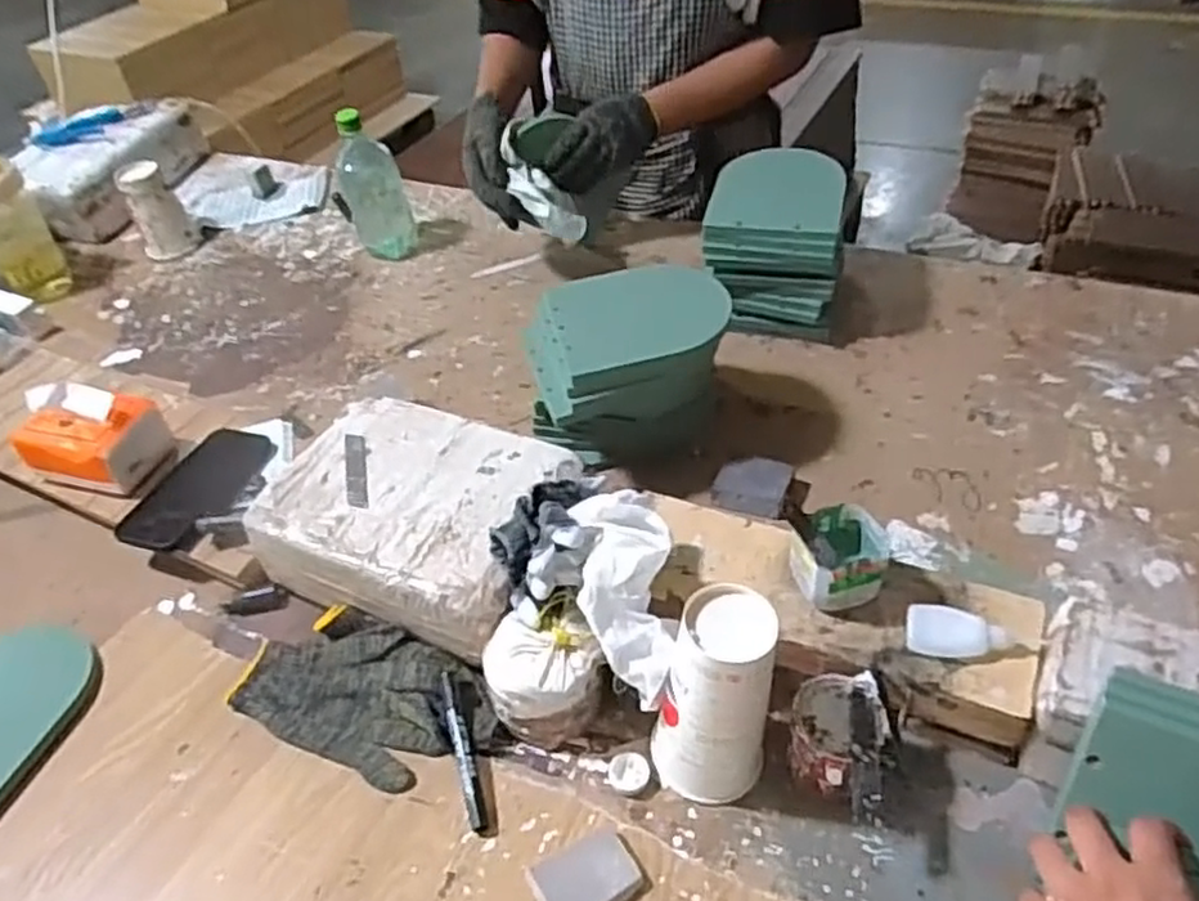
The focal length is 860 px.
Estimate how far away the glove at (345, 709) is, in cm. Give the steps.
Endpoints: (271, 642), (485, 750)
Real size ≈ 20.0 cm
Apparent size = sqrt((485 - 271)^2 + (750 - 642)^2) = 240 px
Depth = focal length * real size / apparent size = 860 * 20.0 / 240 = 71.7 cm
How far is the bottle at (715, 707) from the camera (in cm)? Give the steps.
Endpoints: (732, 583), (702, 804)
Real size ≈ 15.9 cm
Apparent size = sqrt((732 - 702)^2 + (804 - 583)^2) = 223 px
Depth = focal length * real size / apparent size = 860 * 15.9 / 223 = 61.3 cm
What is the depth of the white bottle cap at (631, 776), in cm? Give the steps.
Endpoints: (606, 773), (651, 773)
Real size ≈ 3.5 cm
Apparent size = 651 - 606 = 45 px
Depth = focal length * real size / apparent size = 860 * 3.5 / 45 = 66.9 cm
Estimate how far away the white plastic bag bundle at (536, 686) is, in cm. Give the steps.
Endpoints: (568, 606), (567, 742)
Real size ≈ 10.6 cm
Apparent size = sqrt((568 - 567)^2 + (742 - 606)^2) = 136 px
Depth = focal length * real size / apparent size = 860 * 10.6 / 136 = 67.0 cm
